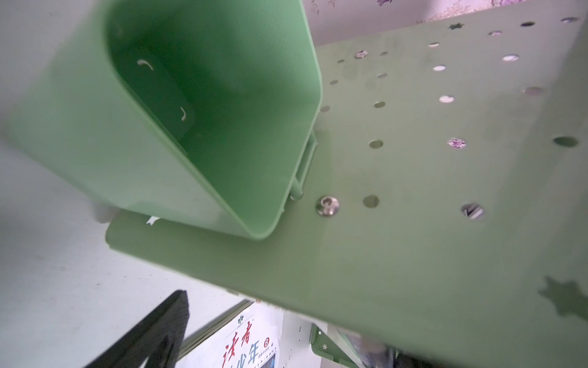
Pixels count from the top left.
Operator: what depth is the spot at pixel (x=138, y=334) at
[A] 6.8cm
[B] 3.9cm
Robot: [A] 6.8cm
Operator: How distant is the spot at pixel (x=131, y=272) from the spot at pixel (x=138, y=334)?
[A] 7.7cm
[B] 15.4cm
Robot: [A] 7.7cm
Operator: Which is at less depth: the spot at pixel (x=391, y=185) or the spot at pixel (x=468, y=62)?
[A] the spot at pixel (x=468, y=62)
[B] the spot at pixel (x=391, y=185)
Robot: [B] the spot at pixel (x=391, y=185)
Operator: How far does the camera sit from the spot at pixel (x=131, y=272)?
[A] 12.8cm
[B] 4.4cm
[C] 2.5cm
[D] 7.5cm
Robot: [A] 12.8cm
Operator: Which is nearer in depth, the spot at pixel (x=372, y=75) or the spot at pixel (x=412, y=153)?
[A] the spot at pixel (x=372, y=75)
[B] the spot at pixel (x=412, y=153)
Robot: [B] the spot at pixel (x=412, y=153)
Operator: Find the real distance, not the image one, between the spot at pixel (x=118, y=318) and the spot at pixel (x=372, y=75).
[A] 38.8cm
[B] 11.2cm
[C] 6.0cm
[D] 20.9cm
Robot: [D] 20.9cm
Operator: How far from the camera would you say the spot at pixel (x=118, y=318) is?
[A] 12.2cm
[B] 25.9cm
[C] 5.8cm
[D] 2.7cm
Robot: [A] 12.2cm
